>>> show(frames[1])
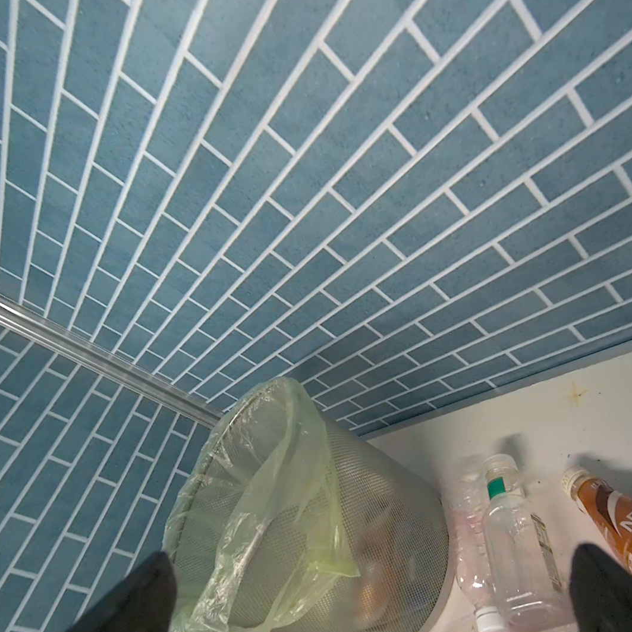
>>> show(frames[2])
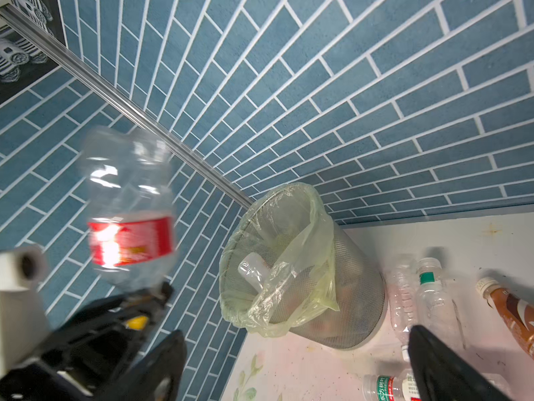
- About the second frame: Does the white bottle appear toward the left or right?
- Right
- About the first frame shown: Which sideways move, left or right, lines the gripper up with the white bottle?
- Right
